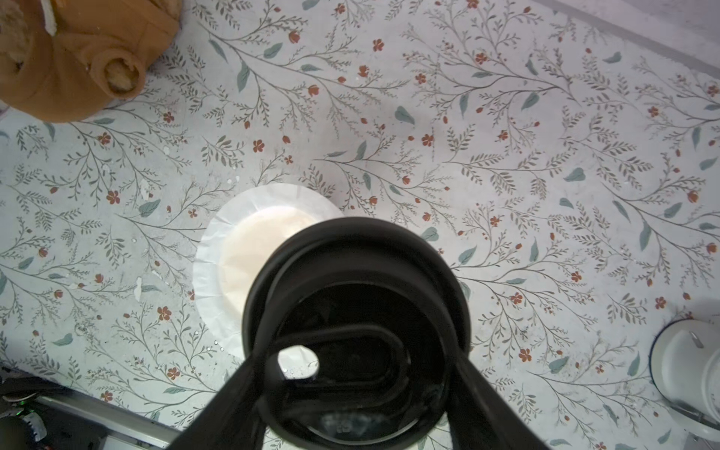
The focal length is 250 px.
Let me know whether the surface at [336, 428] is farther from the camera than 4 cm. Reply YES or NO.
YES
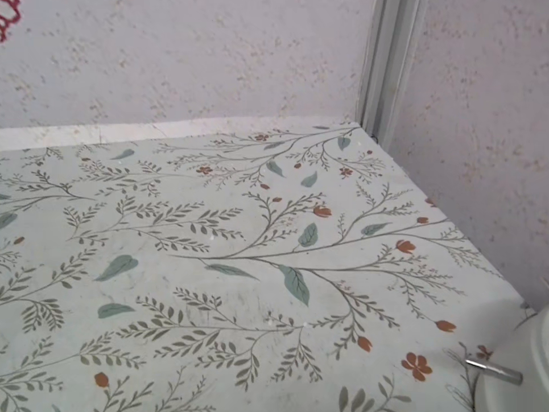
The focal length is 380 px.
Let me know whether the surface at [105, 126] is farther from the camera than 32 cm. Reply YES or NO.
YES
